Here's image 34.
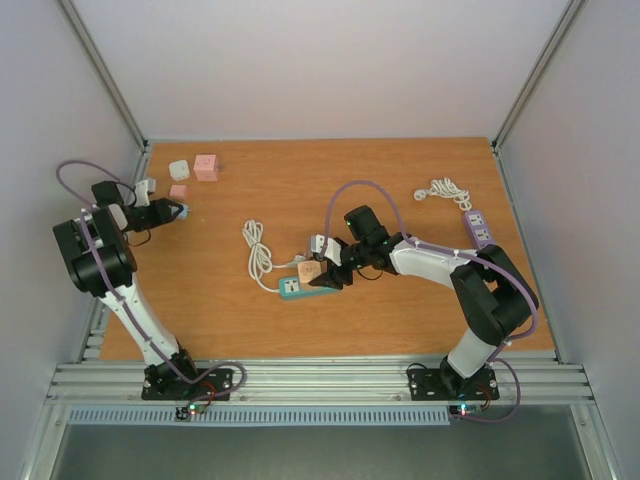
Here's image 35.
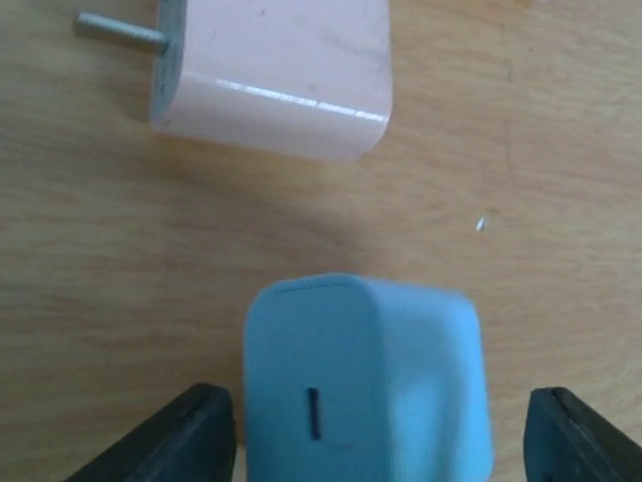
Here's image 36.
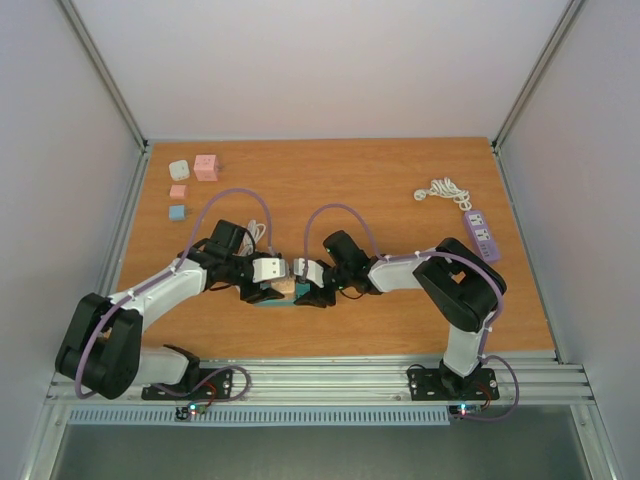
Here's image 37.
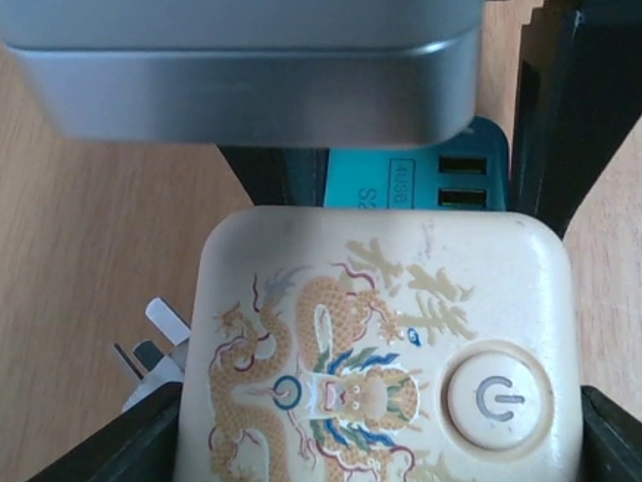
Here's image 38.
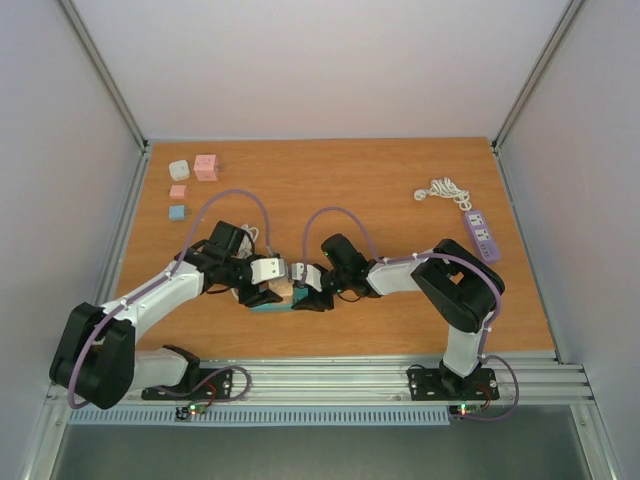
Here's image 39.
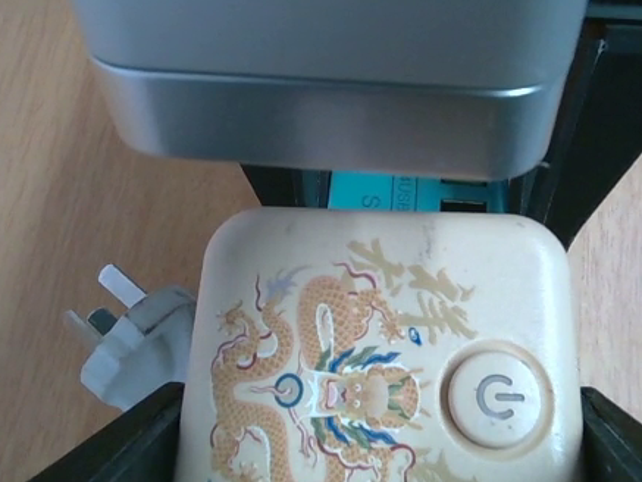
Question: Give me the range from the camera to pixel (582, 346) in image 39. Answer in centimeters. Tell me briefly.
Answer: About 17.1cm.

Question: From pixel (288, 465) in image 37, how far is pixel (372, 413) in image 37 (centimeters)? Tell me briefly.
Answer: 1.3cm

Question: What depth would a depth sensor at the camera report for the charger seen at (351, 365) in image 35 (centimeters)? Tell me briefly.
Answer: Estimated at 8.2cm.

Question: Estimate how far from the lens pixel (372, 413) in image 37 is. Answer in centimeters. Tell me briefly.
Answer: 7.8cm from the camera.

